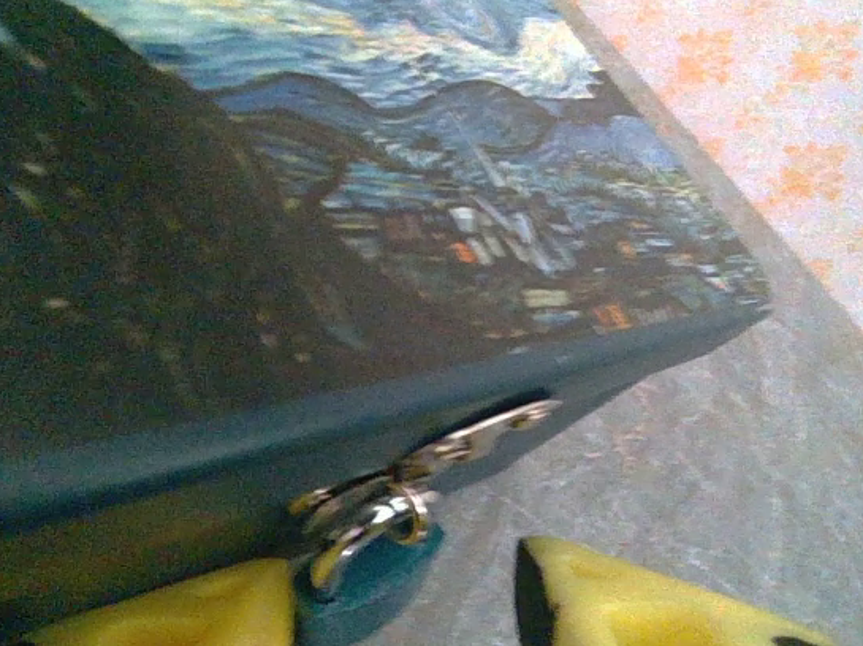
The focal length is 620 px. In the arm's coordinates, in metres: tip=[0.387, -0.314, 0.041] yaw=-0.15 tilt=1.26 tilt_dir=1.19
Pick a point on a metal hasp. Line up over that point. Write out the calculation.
Metal hasp: pixel (490, 429)
Going straight down, the gripper lands at: (402, 570)
Gap right in the picture ≈ -0.007 m (measured parallel to the ground, though from here the point appears right of the landing spot)
Gap up in the picture ≈ 0.006 m
Picture right, in the arm's axes = (cos(yaw), sin(yaw)) = (cos(-0.15), sin(-0.15)) = (0.989, -0.149)
Picture up, in the arm's axes = (-sin(yaw), cos(yaw)) = (0.149, 0.989)
Move = gap right · picture right + gap up · picture up = -0.007 · (0.989, -0.149) + 0.006 · (0.149, 0.989) = (-0.006, 0.007) m
Goal = tip + move = (0.387, -0.314) + (-0.006, 0.007) = (0.381, -0.307) m
Distance to move = √((-0.006)² + 0.007²) = 0.009 m
Lined up to begin with (within 0.02 m)? 0.009 < 0.02, so yes
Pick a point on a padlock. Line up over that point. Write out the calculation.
Padlock: pixel (366, 569)
Going straight down, the gripper lands at: (402, 570)
Gap right in the picture ≈ -0.008 m
Gap up in the picture ≈ -0.002 m
Picture right, in the arm's axes = (cos(yaw), sin(yaw)) = (cos(-0.15), sin(-0.15)) = (0.989, -0.149)
Picture up, in the arm's axes = (-sin(yaw), cos(yaw)) = (0.149, 0.989)
Move = gap right · picture right + gap up · picture up = -0.008 · (0.989, -0.149) + (-0.002) · (0.149, 0.989) = (-0.008, -0.001) m
Goal = tip + move = (0.387, -0.314) + (-0.008, -0.001) = (0.379, -0.315) m
Distance to move = √((-0.008)² + (-0.001)²) = 0.008 m
Lined up to begin with (within 0.02 m)? 0.008 < 0.02, so yes
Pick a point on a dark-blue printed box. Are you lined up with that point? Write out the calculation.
Dark-blue printed box: pixel (292, 197)
Going straight down, the gripper lands at: (402, 570)
Gap right in the picture ≈ -0.039 m
Gap up in the picture ≈ 0.020 m
Picture right, in the arm's axes = (cos(yaw), sin(yaw)) = (cos(-0.15), sin(-0.15)) = (0.989, -0.149)
Picture up, in the arm's axes = (-sin(yaw), cos(yaw)) = (0.149, 0.989)
Move = gap right · picture right + gap up · picture up = -0.039 · (0.989, -0.149) + 0.020 · (0.149, 0.989) = (-0.036, 0.026) m
Goal = tip + move = (0.387, -0.314) + (-0.036, 0.026) = (0.351, -0.288) m
Distance to move = √((-0.036)² + 0.026²) = 0.044 m
Lined up (within 0.02 m)? 0.044 ≥ 0.02, so no
